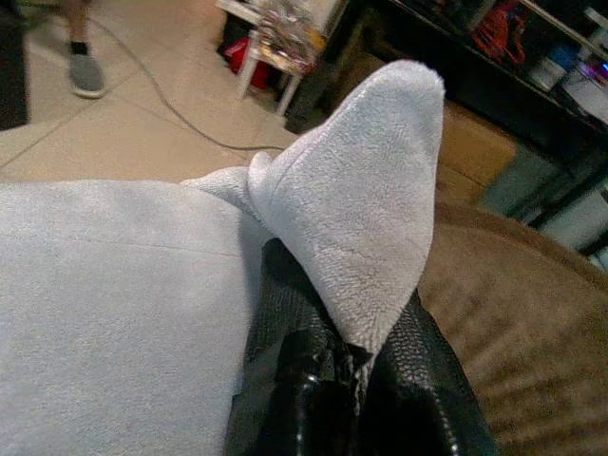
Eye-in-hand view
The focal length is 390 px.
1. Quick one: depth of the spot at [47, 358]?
~71 millimeters
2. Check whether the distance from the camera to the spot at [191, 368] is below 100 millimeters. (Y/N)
Y
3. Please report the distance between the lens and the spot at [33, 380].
~68 millimeters
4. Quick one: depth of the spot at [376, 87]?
~62 millimeters
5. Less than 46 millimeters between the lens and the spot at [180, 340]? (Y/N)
N
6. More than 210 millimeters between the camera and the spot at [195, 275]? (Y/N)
N
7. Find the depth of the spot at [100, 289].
~82 millimeters
